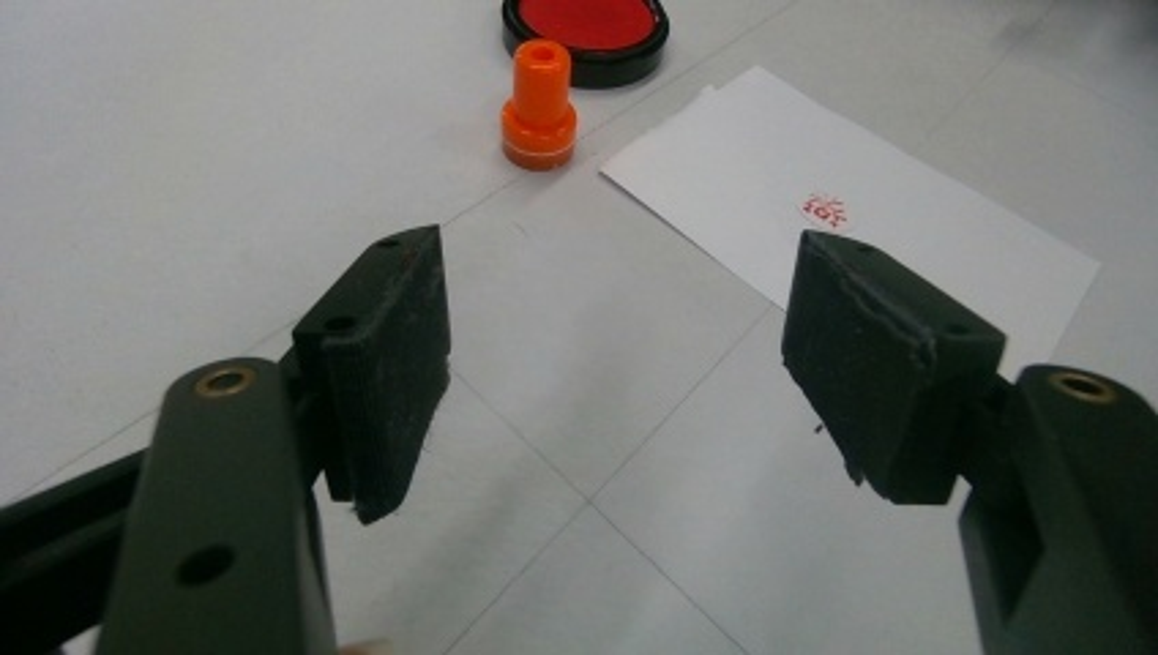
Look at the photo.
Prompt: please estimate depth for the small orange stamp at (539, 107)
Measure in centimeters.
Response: 18.9

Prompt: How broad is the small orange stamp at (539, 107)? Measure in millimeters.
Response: 23

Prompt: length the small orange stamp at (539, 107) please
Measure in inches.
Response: 1.6

